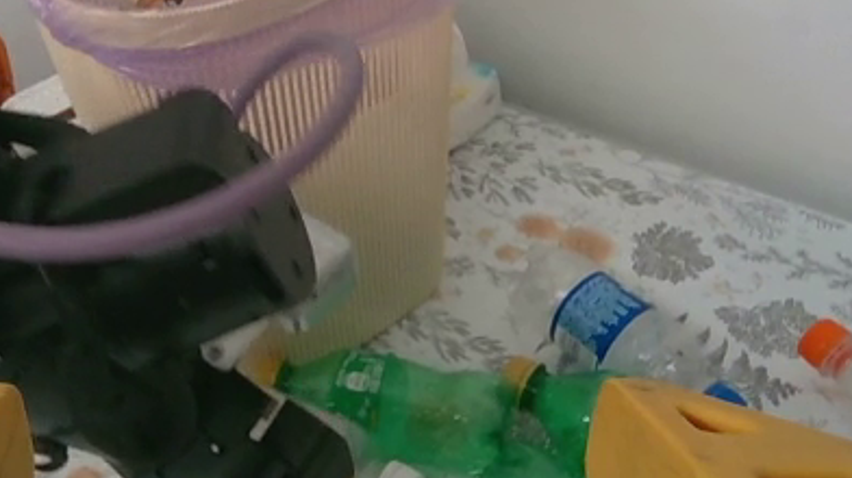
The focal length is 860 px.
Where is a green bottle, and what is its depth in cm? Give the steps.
Pixel: (424, 418)
Opposite edges: (282, 390), (504, 429)
Size in pixels = sqrt((504 - 282)^2 + (429 - 390)^2) = 225 px
Actual size ≈ 13.5 cm
Depth = focal length * actual size / size in pixels = 860 * 13.5 / 225 = 51.6 cm
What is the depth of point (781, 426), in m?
0.079
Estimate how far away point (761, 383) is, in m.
0.534
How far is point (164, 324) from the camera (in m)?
0.243
